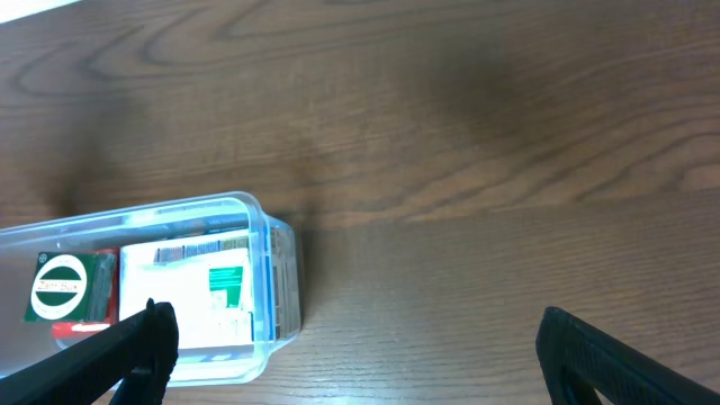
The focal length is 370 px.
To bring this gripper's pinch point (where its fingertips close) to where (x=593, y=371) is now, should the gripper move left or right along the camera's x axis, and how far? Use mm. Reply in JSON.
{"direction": "right", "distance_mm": 48}

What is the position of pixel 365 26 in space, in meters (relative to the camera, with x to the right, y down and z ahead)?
(0.009, -0.183, 0.382)

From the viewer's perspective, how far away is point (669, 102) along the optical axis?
0.303 m

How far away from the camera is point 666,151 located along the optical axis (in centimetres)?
29.7

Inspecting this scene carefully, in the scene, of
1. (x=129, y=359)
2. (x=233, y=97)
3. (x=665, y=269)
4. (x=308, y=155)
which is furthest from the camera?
(x=233, y=97)

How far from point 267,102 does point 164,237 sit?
171mm

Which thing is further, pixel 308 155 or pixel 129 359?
pixel 308 155

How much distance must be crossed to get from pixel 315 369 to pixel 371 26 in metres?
0.343

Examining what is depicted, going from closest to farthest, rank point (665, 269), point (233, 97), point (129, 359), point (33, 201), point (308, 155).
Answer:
point (129, 359), point (665, 269), point (308, 155), point (233, 97), point (33, 201)

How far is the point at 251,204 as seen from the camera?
279mm

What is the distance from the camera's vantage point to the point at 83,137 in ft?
1.449

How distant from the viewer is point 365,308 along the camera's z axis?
329 mm

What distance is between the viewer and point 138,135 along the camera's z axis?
0.423m

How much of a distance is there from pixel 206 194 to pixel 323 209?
0.133 metres

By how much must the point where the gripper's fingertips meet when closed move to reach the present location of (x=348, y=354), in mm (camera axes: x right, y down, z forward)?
(-7, 102, 230)

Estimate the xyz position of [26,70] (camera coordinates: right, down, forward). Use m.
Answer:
(-0.442, -0.175, 0.484)

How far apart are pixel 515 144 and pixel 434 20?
0.151 metres

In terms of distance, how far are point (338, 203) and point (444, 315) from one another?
0.140m

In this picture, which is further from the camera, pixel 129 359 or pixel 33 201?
pixel 33 201

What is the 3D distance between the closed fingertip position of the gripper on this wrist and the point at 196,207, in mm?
229

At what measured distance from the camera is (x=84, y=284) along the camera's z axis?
320mm

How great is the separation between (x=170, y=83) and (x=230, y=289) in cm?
27.1

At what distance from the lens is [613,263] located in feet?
0.954

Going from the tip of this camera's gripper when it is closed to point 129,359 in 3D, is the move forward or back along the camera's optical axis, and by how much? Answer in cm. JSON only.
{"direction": "back", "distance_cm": 1.8}

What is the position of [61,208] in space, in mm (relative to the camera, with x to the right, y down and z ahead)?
(-351, 9, 430)

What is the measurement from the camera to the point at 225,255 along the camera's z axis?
0.307m

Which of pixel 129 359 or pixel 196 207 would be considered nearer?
pixel 129 359
